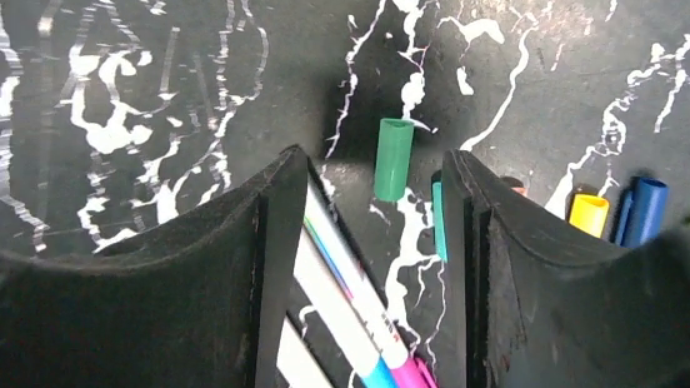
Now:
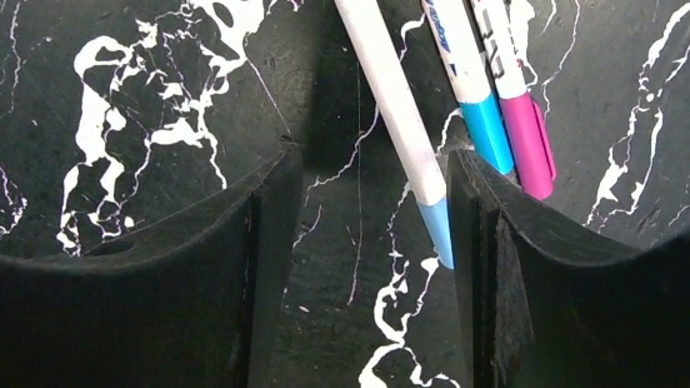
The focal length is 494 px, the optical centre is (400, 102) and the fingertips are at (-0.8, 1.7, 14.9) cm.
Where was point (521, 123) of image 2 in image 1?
[408, 382]
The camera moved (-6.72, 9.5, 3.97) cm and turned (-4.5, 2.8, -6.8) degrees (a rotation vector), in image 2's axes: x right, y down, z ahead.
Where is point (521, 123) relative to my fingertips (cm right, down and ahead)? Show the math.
In image 1: (408, 382)
Lens distortion: small
Corrected for the turn = (408, 382) rotated by (4.5, -2.8, 6.8) degrees = (354, 331)
Disparity in y = 331 - 123 = 208 px
Pixels from centre = 331 - 102 = 229 px
Depth = (focal length * move down - pixels from centre * move ahead) / disparity = (494 * 9.5 - 229 * 3.97) / 208 = (4693 - 909.13) / 208 = 3783.87 / 208 = 18.2 cm
Right of the camera = (x - centre x) * depth / focal length = (521 - 400) * 18.2 / 494 = 4.5 cm
Down from the camera = (y - centre y) * depth / focal length = (123 - 102) * 18.2 / 494 = 0.8 cm
From the fingertips = (right, down, depth) - fingertips = (4.5, 0.8, 18.2) - (-0.8, 1.7, 14.9) = (5.3, -0.9, 3.3) cm
Between the fingers? no
